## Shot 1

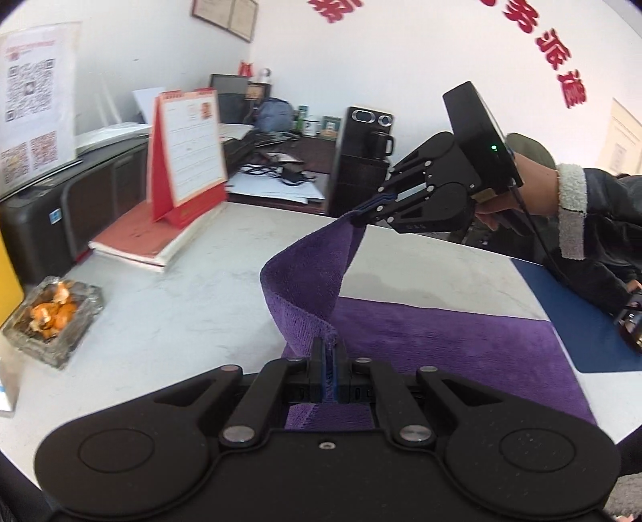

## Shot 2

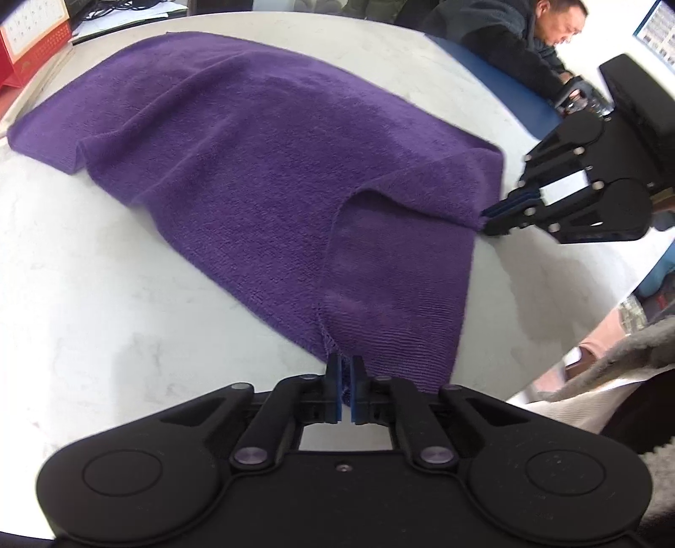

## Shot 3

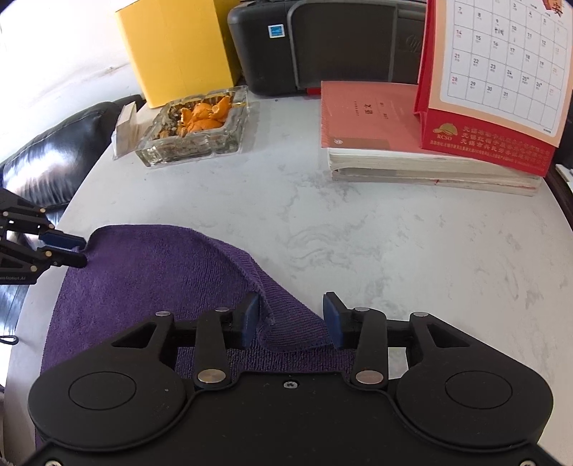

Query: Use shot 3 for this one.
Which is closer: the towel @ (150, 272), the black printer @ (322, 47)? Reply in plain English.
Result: The towel, I think.
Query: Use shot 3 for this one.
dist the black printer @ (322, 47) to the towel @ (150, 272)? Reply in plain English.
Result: roughly 0.334 m
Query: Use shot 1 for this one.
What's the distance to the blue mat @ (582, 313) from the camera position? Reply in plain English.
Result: The camera is 0.577 m from the blue mat @ (582, 313).
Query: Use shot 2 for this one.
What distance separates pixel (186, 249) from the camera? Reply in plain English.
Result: 0.172 m, roughly.
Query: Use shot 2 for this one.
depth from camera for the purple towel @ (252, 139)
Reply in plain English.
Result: Somewhere near 0.223 m.
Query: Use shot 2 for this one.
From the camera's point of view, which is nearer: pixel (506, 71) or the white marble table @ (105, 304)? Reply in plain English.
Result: That would be the white marble table @ (105, 304).
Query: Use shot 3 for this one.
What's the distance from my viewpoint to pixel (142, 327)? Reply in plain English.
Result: About 0.075 m from the camera.
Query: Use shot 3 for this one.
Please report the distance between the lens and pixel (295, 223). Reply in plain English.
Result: Pixel (295, 223) sits about 0.231 m away.
